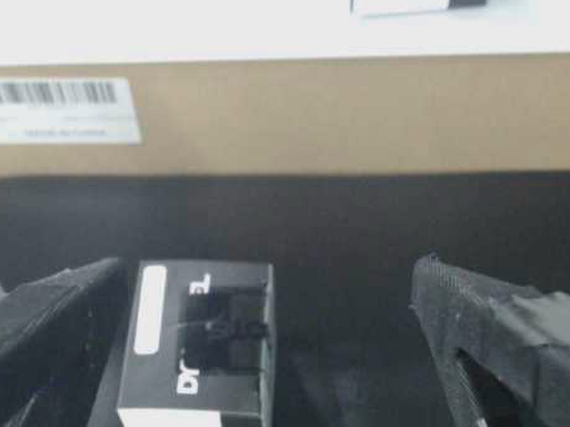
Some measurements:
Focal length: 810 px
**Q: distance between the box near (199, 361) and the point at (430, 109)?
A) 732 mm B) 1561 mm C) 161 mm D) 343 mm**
C)

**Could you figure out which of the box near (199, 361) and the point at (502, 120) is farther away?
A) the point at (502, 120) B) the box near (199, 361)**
A)

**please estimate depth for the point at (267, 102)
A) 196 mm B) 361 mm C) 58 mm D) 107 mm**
B)

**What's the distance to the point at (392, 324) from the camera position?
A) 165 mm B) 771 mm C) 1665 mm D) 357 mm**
D)

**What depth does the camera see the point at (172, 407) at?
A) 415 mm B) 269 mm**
B)

